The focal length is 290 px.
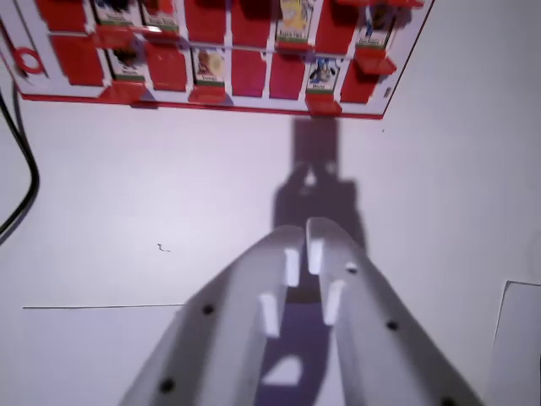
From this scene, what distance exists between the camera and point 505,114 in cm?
30.3

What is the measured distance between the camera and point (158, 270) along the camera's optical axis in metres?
0.26

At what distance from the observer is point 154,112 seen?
258 mm

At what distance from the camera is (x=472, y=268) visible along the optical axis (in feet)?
0.99

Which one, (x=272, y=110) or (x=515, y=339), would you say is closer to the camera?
(x=272, y=110)

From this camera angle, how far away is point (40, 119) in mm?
245

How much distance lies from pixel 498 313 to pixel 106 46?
1.425 ft

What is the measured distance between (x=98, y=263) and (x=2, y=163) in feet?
0.38

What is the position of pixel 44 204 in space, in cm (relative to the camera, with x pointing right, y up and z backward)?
(-19.1, -1.0, -24.7)

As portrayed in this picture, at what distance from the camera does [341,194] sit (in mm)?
282

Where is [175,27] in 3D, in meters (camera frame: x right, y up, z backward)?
(-0.068, 0.117, -0.208)

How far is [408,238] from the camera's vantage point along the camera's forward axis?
0.958 feet

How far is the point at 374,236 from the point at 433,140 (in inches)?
4.42

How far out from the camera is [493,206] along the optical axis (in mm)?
304

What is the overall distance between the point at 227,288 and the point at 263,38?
20.3 cm

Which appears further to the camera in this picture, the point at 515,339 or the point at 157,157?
the point at 515,339

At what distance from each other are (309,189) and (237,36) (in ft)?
0.46

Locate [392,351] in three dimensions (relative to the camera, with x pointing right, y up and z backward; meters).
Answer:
(0.022, -0.028, -0.052)

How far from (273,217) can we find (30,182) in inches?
8.21

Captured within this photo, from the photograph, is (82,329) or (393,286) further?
(393,286)

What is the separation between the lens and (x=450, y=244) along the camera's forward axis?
0.30m
